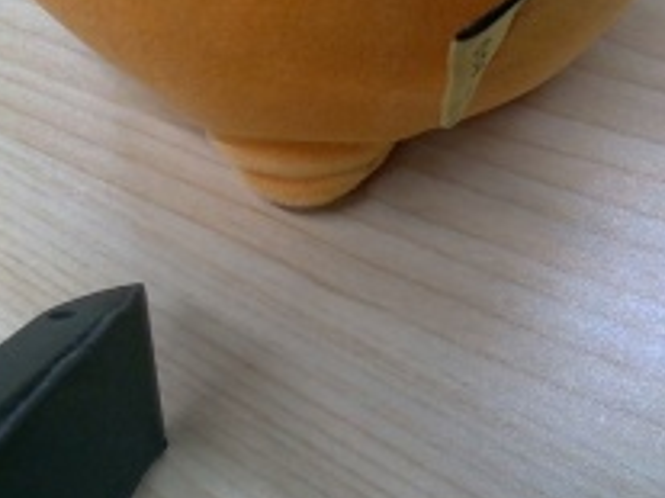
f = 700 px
Weighing the small nub at (300, 168) against the little tag at (483, 53) for camera distance, the nearer is the little tag.
The actual distance between the little tag at (483, 53) and the small nub at (300, 168) is close to 0.039 m.
Pixel (656, 136) and pixel (509, 249) are 0.035 m apart.
The scene depth at pixel (17, 265) is 0.122 m.
Checking pixel (656, 136) against pixel (17, 40), the one with less depth is pixel (656, 136).
As far as I can tell, pixel (509, 249) is 0.111 m from the camera.
The distance separating pixel (155, 438) and pixel (265, 245) is roughly 0.035 m.
